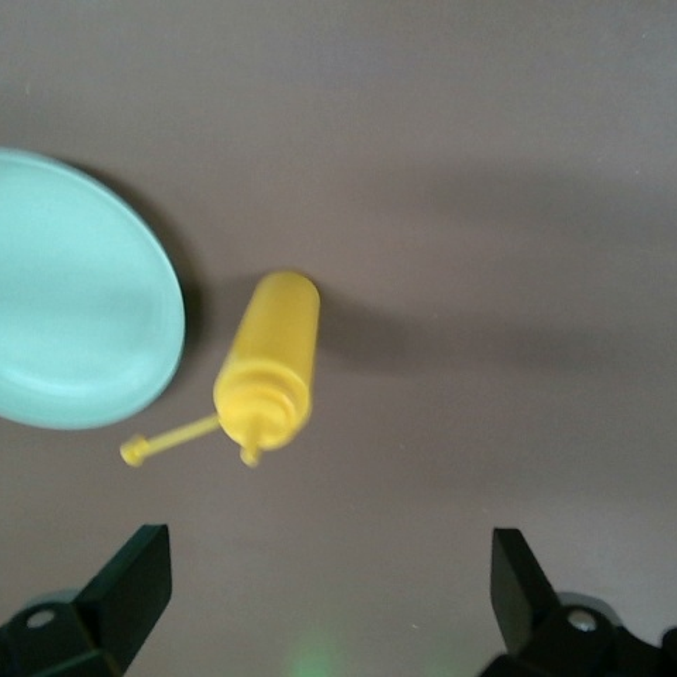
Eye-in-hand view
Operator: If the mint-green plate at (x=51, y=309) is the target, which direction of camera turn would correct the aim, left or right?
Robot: left
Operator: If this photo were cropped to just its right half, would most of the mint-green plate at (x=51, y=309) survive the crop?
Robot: no
